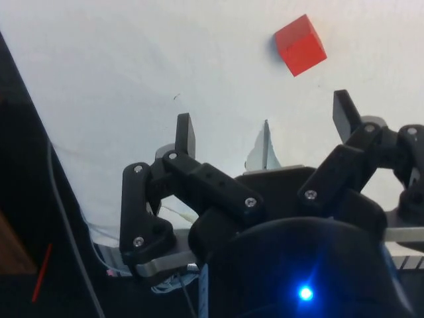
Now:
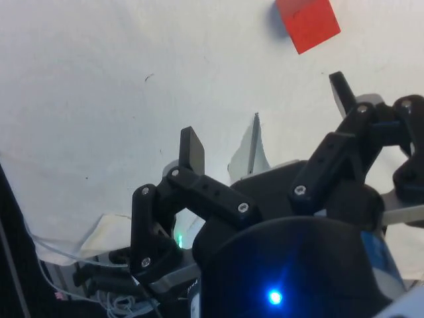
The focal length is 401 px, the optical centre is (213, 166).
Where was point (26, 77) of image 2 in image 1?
[81, 101]
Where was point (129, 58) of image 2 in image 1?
[160, 83]
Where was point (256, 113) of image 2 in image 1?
[266, 120]
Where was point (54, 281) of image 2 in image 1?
[106, 260]
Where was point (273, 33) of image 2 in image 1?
[275, 58]
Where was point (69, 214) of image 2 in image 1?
[117, 205]
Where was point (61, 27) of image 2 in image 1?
[107, 63]
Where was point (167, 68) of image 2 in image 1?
[190, 89]
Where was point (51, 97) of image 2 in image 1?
[100, 114]
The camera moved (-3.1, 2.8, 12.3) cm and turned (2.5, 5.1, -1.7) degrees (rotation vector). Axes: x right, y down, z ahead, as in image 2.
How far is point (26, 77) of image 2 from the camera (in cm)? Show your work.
Match in image 1: (81, 101)
Lens distortion: small
Without the rotation = (81, 101) rotated by (-2.5, -5.1, 1.7) degrees = (43, 112)
Parallax in y = 112 − 77 = 35 px
Pixels from centre = 112 − 166 = -54 px
Depth = (focal length × move down − pixels from centre × move ahead) ÷ parallax = (401 × 2.8 − (-54) × 12.3) ÷ 35 = (1122.8 − (-664.2)) ÷ 35 = 1787 ÷ 35 = 51.1 cm
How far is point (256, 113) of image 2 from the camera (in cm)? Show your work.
Match in image 1: (266, 120)
Lens distortion: small
Without the rotation = (266, 120) rotated by (-2.5, -5.1, 1.7) degrees = (231, 139)
Parallax in y = 139 − 113 = 26 px
Pixels from centre = 139 − 166 = -27 px
Depth = (focal length × move down − pixels from centre × move ahead) ÷ parallax = (401 × 2.8 − (-27) × 12.3) ÷ 26 = (1122.8 − (-332.1)) ÷ 26 = 1454.9 ÷ 26 = 56.0 cm
